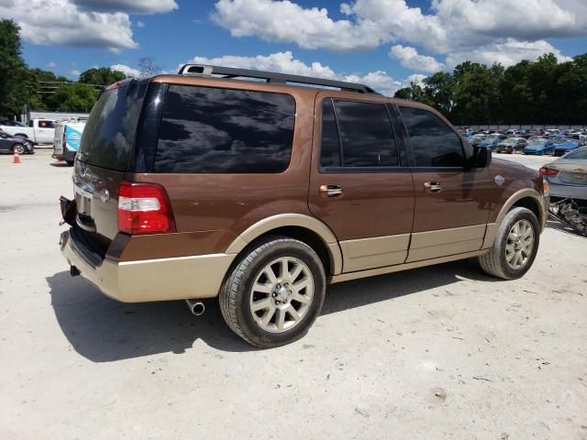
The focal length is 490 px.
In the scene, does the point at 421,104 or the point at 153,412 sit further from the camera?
the point at 421,104

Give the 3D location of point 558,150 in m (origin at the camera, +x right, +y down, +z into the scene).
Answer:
(21.55, -5.64, 40.25)

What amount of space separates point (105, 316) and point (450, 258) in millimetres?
3197

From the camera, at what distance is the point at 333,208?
12.4 ft

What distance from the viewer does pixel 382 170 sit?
410cm

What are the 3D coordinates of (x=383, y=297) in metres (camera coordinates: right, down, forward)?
(0.88, 0.75, 4.80)

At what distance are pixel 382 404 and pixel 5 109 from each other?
59324mm

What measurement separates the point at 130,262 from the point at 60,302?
5.99ft

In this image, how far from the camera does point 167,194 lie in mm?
3088

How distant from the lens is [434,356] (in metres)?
3.63

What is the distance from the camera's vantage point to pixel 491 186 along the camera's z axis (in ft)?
16.2

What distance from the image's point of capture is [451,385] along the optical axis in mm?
3240

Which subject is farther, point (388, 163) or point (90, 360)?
point (388, 163)

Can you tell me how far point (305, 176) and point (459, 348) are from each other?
1.75 meters

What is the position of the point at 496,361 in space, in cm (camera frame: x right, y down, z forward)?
(147, 102, 357)

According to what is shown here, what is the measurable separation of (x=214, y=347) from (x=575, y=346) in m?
2.78

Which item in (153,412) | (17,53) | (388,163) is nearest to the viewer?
(153,412)

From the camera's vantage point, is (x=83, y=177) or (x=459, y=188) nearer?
(x=83, y=177)

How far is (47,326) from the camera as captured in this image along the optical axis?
3932 millimetres

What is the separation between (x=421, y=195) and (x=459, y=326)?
3.79ft

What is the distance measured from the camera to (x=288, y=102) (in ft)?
12.1

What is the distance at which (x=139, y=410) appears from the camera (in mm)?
2879

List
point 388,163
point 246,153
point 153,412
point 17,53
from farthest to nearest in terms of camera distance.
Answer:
point 17,53, point 388,163, point 246,153, point 153,412
